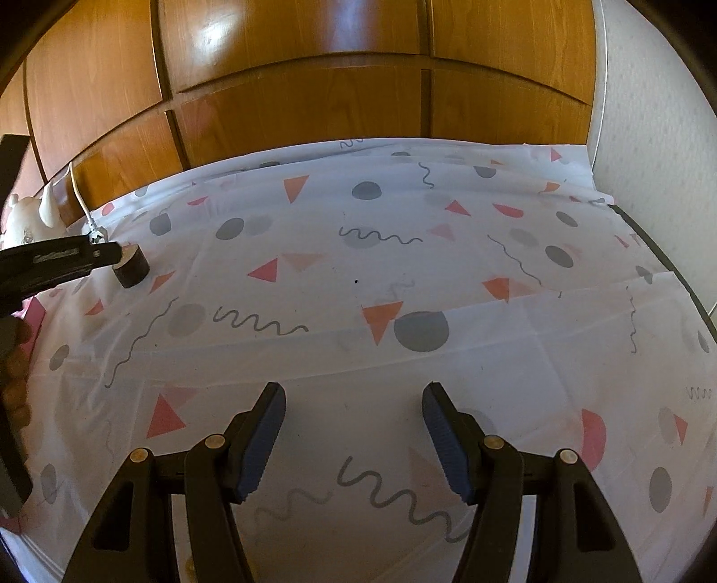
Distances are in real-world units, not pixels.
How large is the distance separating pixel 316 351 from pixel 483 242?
16.2cm

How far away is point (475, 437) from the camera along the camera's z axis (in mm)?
74

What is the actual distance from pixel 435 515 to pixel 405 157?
1.232 feet

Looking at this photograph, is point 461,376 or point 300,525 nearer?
point 300,525

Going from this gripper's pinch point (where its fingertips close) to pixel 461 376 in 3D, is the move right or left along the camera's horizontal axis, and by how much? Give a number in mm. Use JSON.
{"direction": "right", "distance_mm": 54}

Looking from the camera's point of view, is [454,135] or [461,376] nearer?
[461,376]

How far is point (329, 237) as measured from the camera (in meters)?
0.22

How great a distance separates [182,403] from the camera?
0.12 meters

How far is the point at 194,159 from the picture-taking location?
1.117 feet

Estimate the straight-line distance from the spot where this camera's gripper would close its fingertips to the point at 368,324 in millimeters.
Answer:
41

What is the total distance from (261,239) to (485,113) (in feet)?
1.34

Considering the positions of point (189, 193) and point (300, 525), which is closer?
point (300, 525)

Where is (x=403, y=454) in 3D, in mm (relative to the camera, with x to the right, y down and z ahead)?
(22, 60, 105)

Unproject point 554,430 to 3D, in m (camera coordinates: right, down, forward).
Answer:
(0.100, 0.059, 0.101)

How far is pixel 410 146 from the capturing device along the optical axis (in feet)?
1.13

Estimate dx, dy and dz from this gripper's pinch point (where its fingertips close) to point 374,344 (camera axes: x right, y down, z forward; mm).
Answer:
(11, -19, 17)

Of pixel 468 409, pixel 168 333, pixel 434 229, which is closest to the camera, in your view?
pixel 468 409

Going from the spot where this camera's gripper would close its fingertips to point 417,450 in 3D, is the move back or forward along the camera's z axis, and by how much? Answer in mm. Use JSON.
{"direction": "back", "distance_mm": 23}

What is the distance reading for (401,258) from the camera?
19.5cm

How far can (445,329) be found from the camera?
5.88 inches

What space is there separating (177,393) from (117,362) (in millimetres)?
69

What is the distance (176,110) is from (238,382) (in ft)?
1.41

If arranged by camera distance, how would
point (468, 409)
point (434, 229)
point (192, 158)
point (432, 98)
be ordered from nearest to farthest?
1. point (468, 409)
2. point (434, 229)
3. point (432, 98)
4. point (192, 158)

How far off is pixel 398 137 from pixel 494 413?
1.327 feet

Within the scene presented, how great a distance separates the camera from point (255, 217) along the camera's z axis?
0.25 m

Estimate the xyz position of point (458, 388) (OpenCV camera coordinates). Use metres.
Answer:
(0.052, 0.037, 0.124)

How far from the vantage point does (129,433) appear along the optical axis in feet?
0.35
